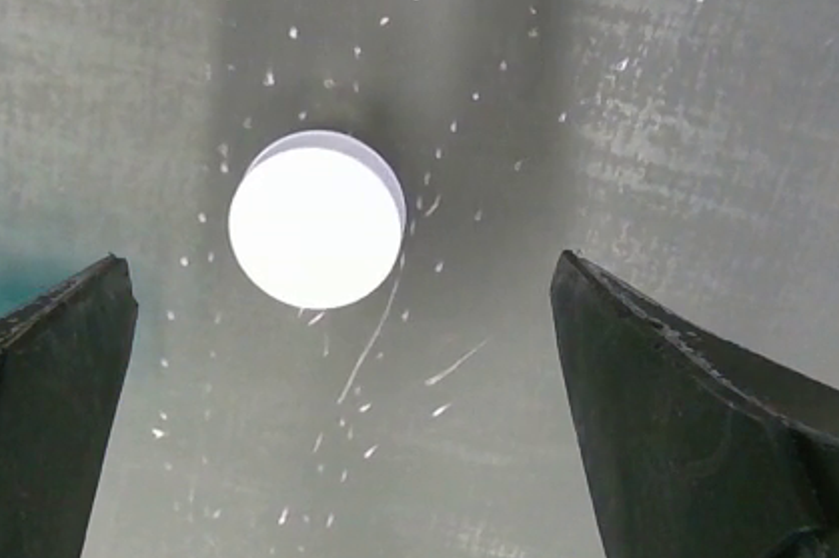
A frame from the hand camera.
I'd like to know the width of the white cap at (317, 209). Close to 3.8cm.
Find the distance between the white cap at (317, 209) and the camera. The camera is 17.5cm from the white cap at (317, 209).
